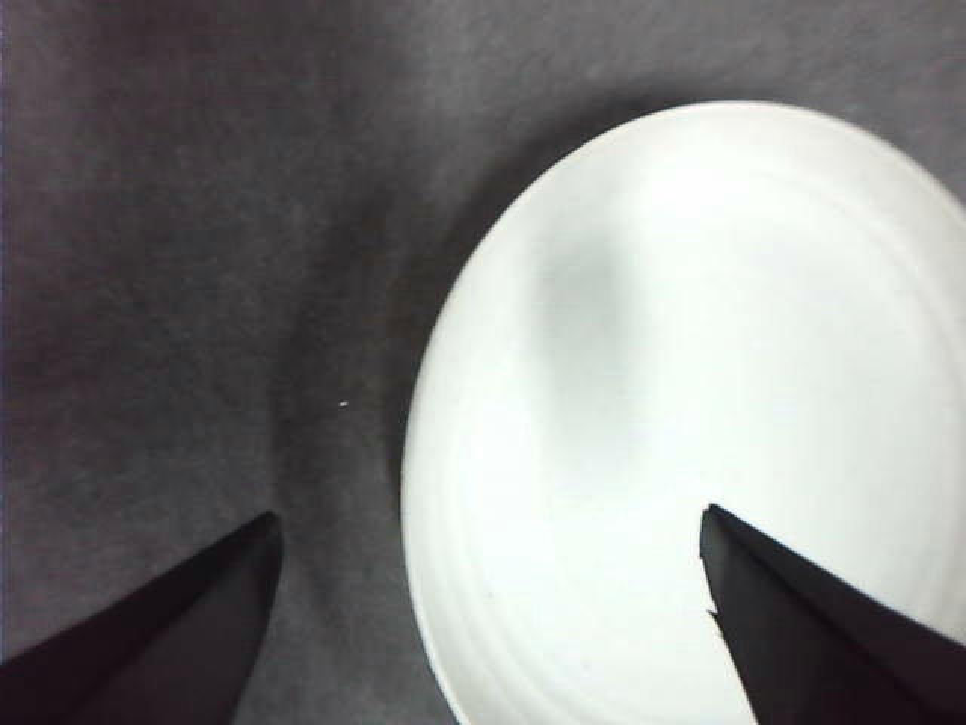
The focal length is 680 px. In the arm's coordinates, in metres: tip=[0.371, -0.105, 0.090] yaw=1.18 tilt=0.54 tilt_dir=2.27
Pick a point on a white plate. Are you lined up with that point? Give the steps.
White plate: pixel (716, 308)
Spot straight below the gripper: (443, 504)
Error right in the image ≈ 0.087 m
Error up in the image ≈ 0.055 m
Image right, in the arm's axes = (cos(yaw), sin(yaw)) = (cos(1.18), sin(1.18)) = (0.381, 0.925)
Image up, in the arm's axes = (-sin(yaw), cos(yaw)) = (-0.925, 0.381)
Move = error right × image right + error up × image up = 0.087 × (0.381, 0.925) + 0.055 × (-0.925, 0.381) = (-0.018, 0.101) m
New position = tip + move = (0.371, -0.105) + (-0.018, 0.101) = (0.353, -0.004) m
Distance to move = √((-0.018)² + 0.101²) = 0.103 m
Lined up (within 0.02 m)? 0.103 ≥ 0.02, so no
